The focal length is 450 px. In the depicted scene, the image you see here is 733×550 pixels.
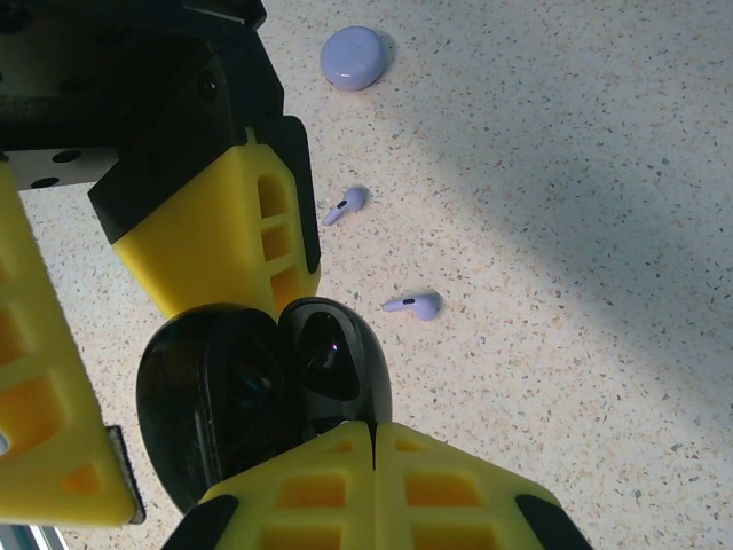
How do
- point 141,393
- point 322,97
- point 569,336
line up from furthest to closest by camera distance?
1. point 322,97
2. point 569,336
3. point 141,393

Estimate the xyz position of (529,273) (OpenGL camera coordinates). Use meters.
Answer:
(0.098, 0.004, -0.273)

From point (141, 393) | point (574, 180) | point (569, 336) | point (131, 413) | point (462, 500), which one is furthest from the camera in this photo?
point (131, 413)

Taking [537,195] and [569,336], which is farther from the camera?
[537,195]

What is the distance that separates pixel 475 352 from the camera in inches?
10.55

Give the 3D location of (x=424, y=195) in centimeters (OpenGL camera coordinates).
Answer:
(3.8, 5.7, -30.2)

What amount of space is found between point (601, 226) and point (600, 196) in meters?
0.020

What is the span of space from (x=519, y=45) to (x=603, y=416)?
25.2 centimetres

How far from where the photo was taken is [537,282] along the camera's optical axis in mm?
270

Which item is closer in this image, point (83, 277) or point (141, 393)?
point (141, 393)

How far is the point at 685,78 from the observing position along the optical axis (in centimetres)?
28.2

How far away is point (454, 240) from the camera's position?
11.38 inches

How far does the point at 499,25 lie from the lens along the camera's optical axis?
32.3 cm

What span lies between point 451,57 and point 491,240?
14.4 cm

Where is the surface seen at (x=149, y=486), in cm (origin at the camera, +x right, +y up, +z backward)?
(-14.4, -13.6, -29.2)

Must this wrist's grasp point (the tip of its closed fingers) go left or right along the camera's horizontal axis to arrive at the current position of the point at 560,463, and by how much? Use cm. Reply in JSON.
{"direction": "right", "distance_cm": 10.3}

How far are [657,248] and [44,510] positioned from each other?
0.296 meters

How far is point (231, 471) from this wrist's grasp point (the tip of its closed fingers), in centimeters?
2.9

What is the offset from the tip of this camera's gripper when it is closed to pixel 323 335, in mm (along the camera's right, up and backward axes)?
(-11, 23, -1)

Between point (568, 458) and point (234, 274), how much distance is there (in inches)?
8.67

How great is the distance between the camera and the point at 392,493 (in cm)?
6.3

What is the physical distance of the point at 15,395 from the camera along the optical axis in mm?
66

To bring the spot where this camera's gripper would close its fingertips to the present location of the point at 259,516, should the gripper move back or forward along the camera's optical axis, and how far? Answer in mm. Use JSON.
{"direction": "back", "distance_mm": 35}

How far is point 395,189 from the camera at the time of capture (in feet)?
1.011

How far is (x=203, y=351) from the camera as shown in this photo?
86 millimetres

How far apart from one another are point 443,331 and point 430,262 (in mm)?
45

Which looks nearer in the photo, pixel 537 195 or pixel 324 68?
pixel 537 195
